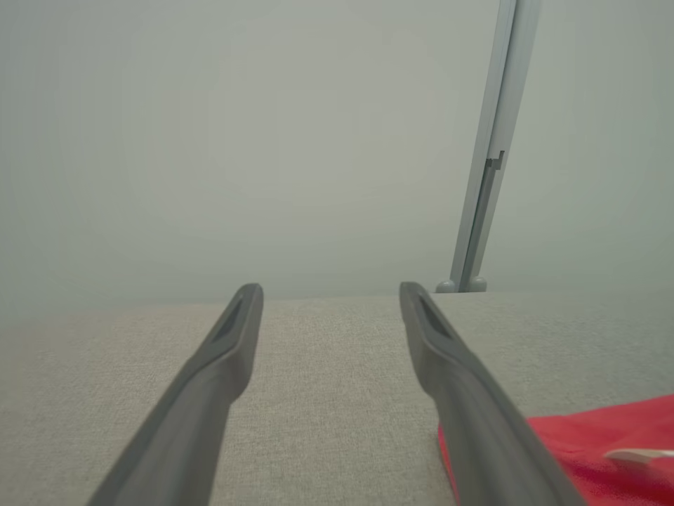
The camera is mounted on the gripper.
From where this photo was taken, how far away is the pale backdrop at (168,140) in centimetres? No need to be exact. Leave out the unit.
54

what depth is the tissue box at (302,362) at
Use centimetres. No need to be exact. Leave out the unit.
Not in the image

